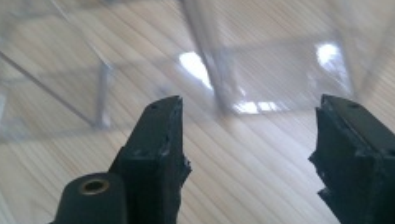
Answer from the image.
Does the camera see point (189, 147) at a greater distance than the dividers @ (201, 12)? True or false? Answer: false
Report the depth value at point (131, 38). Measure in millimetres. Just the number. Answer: 252
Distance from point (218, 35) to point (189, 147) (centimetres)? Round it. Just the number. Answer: 8
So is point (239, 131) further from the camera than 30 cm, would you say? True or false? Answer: false
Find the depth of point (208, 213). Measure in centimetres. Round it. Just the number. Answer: 19
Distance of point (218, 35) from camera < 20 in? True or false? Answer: true
